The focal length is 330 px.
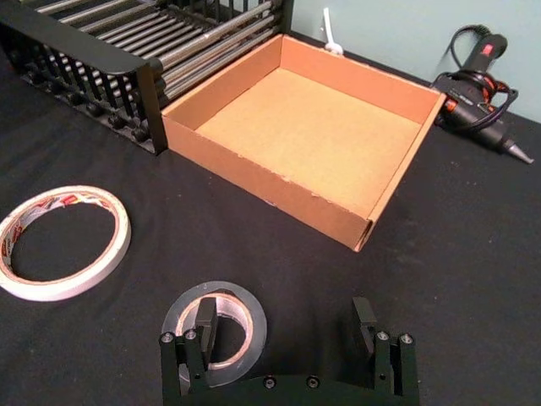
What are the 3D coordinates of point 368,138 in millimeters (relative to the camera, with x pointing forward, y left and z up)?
(347, -101, 73)

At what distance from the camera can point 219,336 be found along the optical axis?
21.1cm

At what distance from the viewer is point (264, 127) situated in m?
0.34

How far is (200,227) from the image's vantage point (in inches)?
10.32

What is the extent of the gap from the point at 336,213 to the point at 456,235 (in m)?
0.11

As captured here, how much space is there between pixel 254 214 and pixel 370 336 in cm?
14.3

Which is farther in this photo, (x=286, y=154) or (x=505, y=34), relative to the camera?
(x=505, y=34)

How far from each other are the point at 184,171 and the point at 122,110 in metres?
0.09

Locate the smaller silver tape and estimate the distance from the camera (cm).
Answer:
(255, 330), 20.3 cm

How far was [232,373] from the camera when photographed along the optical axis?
18.9 cm

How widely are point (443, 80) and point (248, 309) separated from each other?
31.8 centimetres

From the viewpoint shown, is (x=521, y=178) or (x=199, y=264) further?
(x=521, y=178)

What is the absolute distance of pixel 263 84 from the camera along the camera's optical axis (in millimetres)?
396

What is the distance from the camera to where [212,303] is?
0.568 ft

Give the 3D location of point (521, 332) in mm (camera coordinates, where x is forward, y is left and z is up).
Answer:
(225, -170, -85)

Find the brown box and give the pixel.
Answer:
[261, 178]

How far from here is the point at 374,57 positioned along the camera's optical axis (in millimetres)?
461

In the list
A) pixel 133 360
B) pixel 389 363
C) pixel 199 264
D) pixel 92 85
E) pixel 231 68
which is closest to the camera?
pixel 389 363

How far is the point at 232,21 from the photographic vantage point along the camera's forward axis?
0.32m

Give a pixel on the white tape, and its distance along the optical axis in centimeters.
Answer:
(63, 244), 24.3 centimeters
